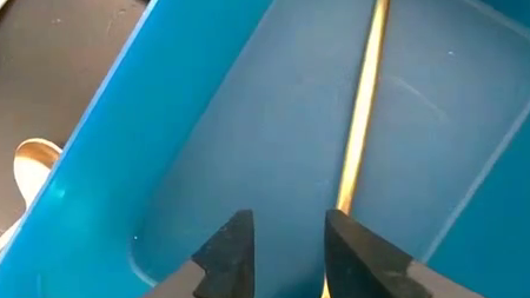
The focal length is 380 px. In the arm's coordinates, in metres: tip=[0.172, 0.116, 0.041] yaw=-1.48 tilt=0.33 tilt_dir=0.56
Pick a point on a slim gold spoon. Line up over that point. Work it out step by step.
Slim gold spoon: at (352, 153)
Where the gripper would land: (299, 201)
Error right in the picture ~ 0.021 m
Error up in the picture ~ 0.020 m
Picture right, in the arm's axes = (cos(yaw), sin(yaw)) = (cos(-1.48), sin(-1.48)) = (0.091, -0.996)
Picture up, in the arm's axes = (-sin(yaw), cos(yaw)) = (0.996, 0.091)
Move = error right * picture right + error up * picture up = 0.021 * (0.091, -0.996) + 0.020 * (0.996, 0.091) = (0.022, -0.019) m
New position = tip + move = (0.172, 0.116) + (0.022, -0.019) = (0.194, 0.097) m
Distance to move = sqrt(0.022**2 + (-0.019)**2) = 0.029 m
Lined up to begin with (within 0.02 m)? 0.029 >= 0.02, so no
